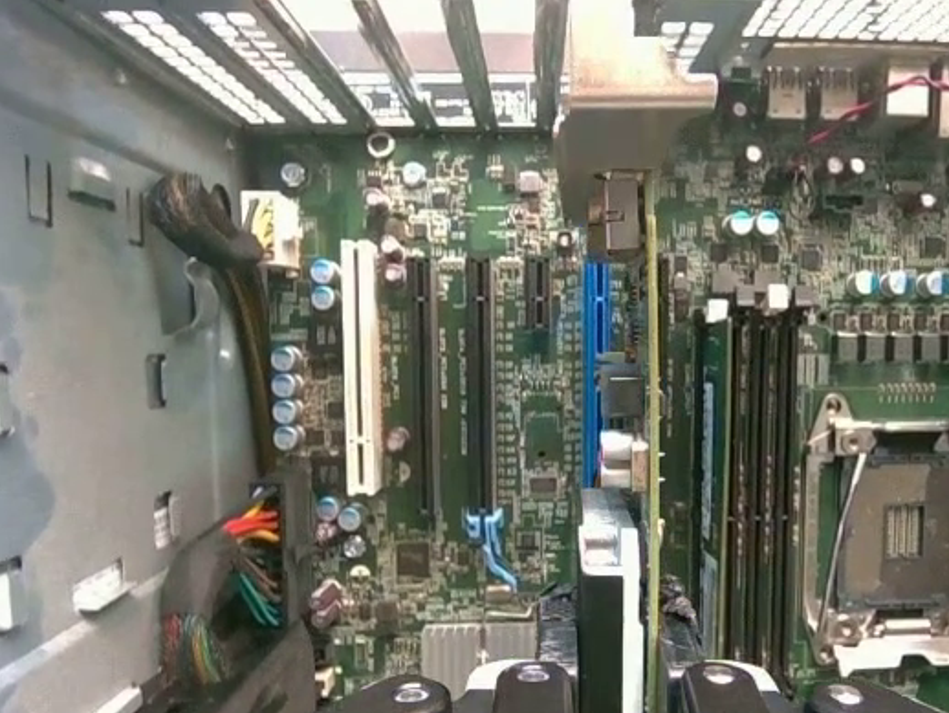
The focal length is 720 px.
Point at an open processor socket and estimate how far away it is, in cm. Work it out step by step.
Location: (905, 526)
Endpoints: (903, 422), (903, 662)
Size in the image = 662 - 422 = 240 px
Actual size ≈ 8.8 cm
Depth = focal length × actual size / size in the image = 720 × 8.8 / 240 = 26.4 cm
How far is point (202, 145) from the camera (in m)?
0.22
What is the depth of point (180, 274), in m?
0.21
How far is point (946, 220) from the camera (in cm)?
26.1
